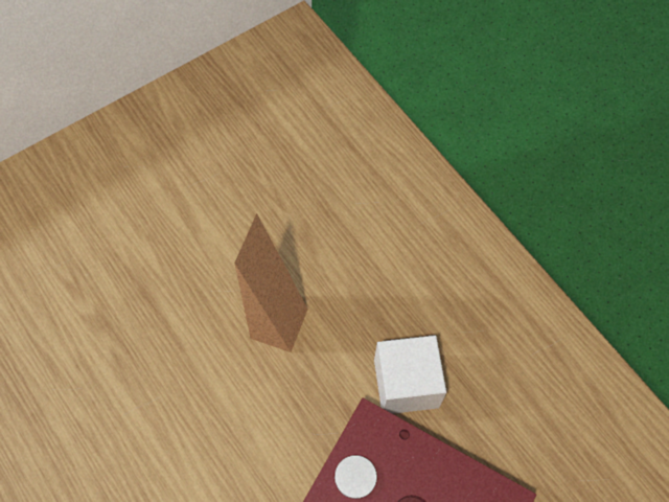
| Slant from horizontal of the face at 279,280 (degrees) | 77 |
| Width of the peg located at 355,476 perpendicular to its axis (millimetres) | 40 |
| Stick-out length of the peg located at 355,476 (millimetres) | 6 |
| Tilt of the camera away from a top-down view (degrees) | 26 |
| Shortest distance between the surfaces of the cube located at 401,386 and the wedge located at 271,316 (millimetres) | 88 |
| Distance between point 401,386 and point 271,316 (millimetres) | 148 |
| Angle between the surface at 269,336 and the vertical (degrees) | 0 |
